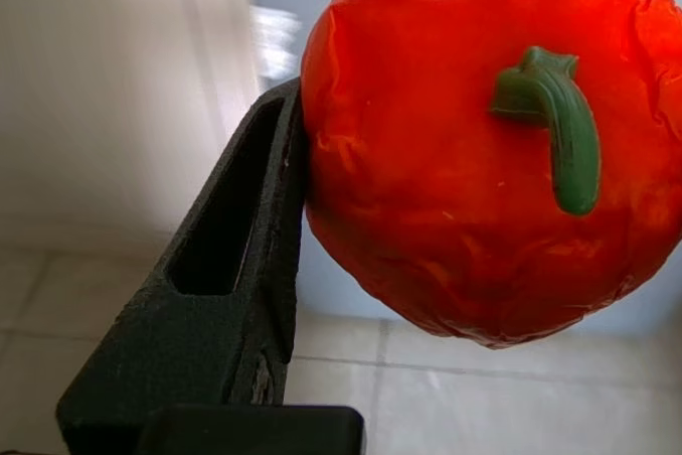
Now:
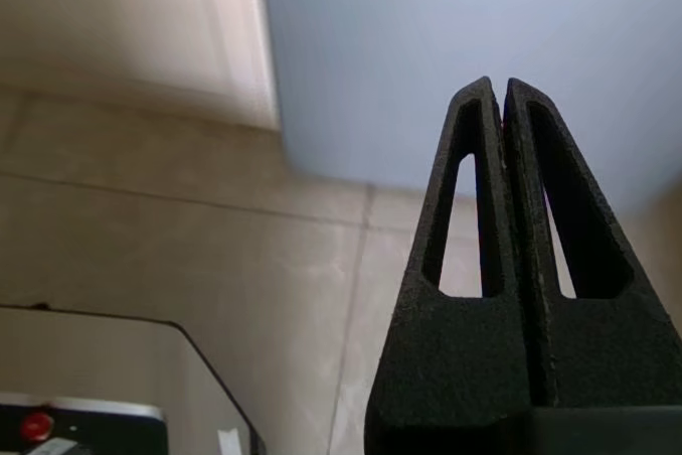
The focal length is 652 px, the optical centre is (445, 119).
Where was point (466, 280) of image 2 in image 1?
[487, 412]
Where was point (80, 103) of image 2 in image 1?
[99, 257]
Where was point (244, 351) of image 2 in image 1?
out of view
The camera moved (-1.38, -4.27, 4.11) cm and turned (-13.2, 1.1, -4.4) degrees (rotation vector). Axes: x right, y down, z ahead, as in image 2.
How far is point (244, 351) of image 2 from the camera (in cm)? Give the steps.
Same point in image 1: out of view, so can't triangulate
Depth ≈ 100.5 cm
